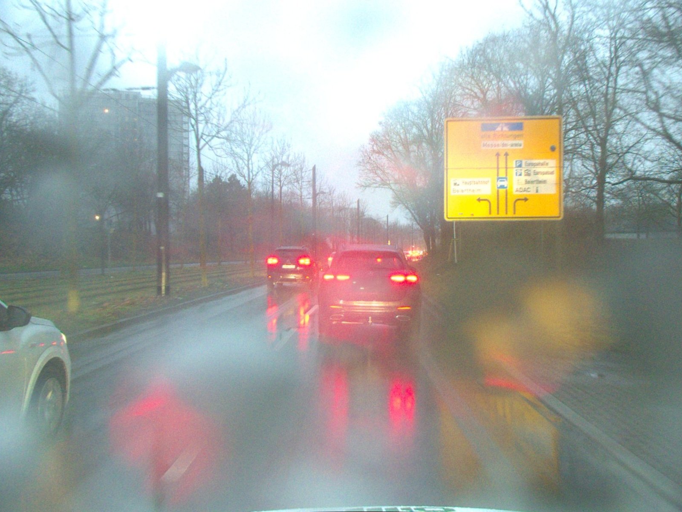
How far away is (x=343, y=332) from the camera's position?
37.5 ft

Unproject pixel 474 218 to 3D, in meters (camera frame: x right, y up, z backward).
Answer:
(4.03, 1.07, -20.67)

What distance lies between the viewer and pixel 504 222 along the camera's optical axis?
22727 millimetres

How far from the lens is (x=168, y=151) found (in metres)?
19.4

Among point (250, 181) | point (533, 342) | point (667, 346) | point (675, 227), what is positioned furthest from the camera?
point (250, 181)

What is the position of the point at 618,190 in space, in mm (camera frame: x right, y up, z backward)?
(8094, 1818, -19780)

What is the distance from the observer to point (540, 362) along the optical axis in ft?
31.6

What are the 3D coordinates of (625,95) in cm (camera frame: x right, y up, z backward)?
(812, 437, -1939)

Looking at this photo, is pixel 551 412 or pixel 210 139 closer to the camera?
pixel 551 412

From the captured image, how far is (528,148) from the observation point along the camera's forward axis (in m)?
20.4

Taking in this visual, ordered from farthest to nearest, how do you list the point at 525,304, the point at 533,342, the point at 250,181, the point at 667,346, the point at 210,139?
1. the point at 250,181
2. the point at 210,139
3. the point at 525,304
4. the point at 533,342
5. the point at 667,346

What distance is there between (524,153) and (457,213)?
2621 mm

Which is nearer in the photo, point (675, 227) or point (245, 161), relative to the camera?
point (675, 227)

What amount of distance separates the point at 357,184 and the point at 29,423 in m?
16.7

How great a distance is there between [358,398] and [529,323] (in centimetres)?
379

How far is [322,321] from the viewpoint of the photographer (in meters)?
11.4

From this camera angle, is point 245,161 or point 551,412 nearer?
point 551,412

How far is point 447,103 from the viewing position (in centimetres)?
2055

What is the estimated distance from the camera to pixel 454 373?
36.7 ft

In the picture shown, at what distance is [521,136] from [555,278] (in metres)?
7.17

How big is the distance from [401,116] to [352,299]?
34.4ft

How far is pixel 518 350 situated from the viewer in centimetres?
1050

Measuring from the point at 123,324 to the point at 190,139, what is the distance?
12531 millimetres
